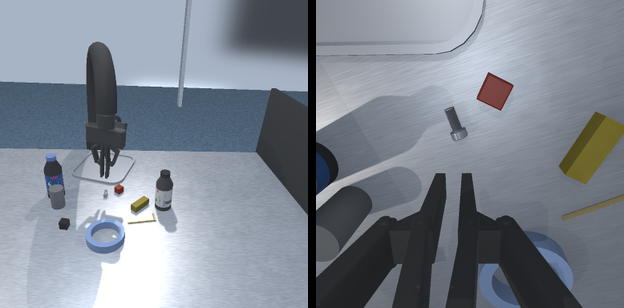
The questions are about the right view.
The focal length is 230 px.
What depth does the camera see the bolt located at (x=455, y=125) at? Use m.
About 0.213 m
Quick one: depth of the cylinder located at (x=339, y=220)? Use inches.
About 8.3 in
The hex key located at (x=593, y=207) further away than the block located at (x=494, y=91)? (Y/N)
Y
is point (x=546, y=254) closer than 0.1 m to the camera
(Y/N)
N
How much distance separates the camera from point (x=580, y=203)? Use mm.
About 249 mm
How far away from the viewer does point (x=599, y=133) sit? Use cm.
About 19.9 cm
